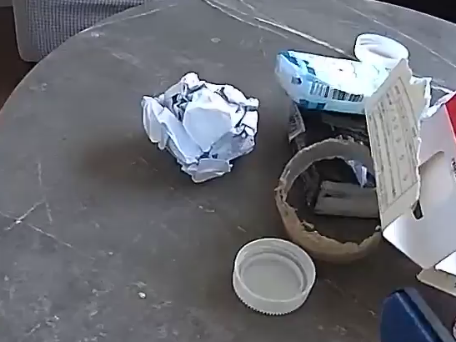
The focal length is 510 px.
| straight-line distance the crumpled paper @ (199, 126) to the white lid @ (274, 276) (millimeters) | 72 |
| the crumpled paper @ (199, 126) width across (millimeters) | 46 |
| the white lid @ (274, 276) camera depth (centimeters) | 19.1 |
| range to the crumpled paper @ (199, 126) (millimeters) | 222 |
